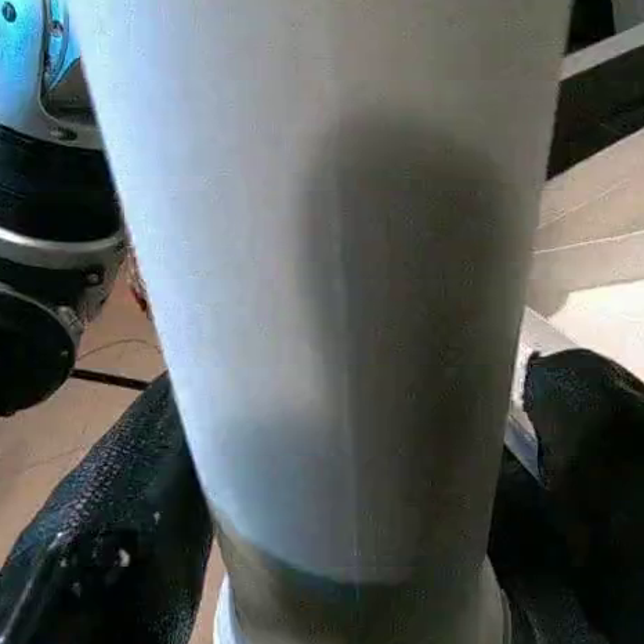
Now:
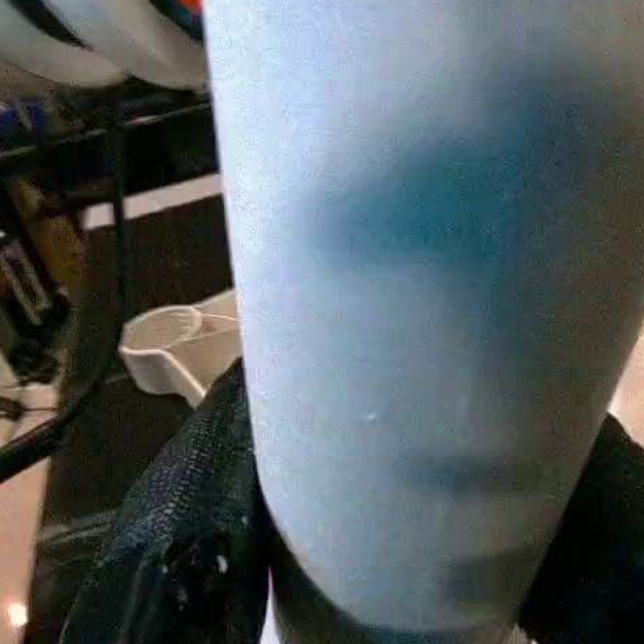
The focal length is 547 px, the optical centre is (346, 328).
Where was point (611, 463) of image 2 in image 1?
on the gripper
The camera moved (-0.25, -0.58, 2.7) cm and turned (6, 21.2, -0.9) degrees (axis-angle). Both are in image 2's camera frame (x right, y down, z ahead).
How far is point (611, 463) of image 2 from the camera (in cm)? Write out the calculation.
In image 1: it moves with the camera, so can't triangulate
Estimated depth ≈ 7.5 cm
